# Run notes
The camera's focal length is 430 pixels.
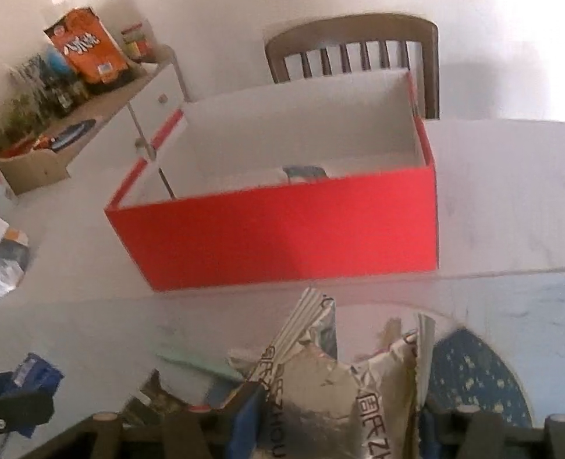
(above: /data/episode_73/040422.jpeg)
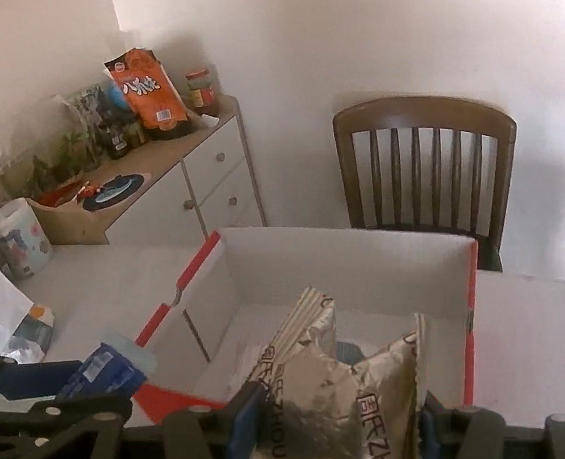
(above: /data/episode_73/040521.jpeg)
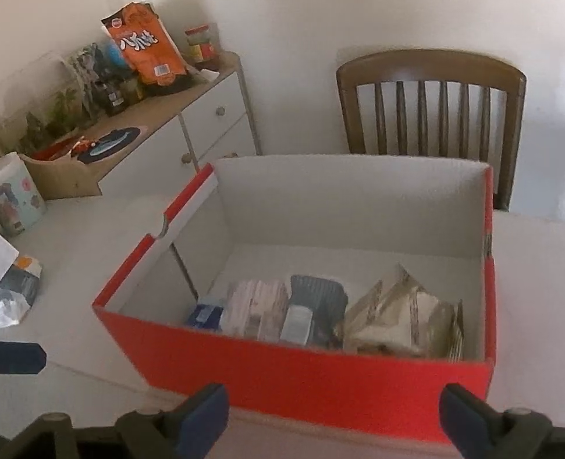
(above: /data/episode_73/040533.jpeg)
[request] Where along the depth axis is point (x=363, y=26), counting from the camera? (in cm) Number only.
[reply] 95.6
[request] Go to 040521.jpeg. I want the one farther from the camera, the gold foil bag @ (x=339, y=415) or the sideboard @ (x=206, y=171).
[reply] sideboard
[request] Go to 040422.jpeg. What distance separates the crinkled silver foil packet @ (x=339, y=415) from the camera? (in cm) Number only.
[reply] 10.7
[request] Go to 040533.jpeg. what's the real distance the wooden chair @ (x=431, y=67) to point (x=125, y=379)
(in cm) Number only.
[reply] 89.9
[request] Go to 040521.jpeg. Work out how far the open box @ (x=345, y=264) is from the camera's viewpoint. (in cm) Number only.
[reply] 43.7
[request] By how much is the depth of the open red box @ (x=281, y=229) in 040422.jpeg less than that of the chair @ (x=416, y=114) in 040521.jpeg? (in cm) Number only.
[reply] 64.8
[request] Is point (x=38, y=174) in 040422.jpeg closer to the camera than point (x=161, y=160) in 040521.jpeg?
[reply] Yes
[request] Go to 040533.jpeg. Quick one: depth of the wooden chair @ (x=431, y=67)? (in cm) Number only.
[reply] 92.0
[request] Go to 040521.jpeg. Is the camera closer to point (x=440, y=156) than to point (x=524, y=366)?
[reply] No
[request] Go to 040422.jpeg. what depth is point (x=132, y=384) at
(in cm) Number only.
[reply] 33.9
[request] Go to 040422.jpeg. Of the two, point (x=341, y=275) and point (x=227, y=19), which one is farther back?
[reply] point (x=227, y=19)
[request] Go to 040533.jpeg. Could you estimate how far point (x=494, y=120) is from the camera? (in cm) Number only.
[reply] 92.7
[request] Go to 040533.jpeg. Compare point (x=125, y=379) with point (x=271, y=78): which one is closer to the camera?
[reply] point (x=125, y=379)
